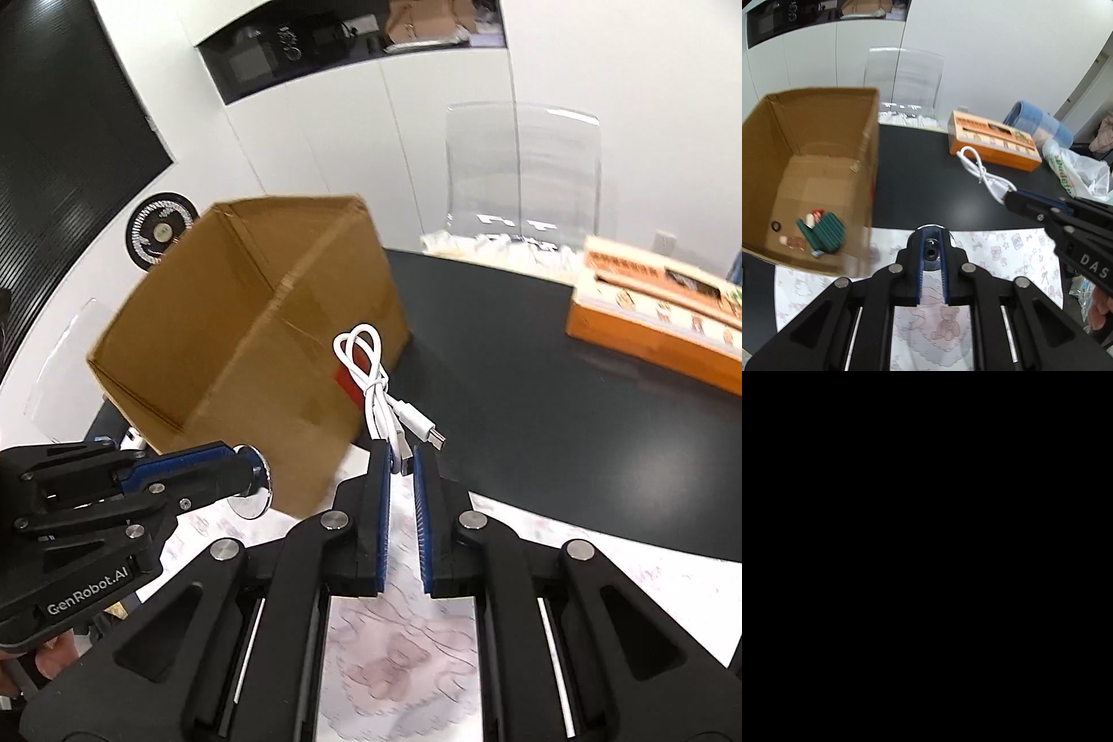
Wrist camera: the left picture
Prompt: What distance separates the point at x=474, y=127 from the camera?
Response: 31.8in

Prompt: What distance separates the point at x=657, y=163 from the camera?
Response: 25.5in

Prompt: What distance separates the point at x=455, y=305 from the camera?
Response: 19.3in

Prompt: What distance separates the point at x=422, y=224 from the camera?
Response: 55.1in

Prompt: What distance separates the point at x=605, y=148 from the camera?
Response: 28.7in

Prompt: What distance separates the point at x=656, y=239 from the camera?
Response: 33.8in

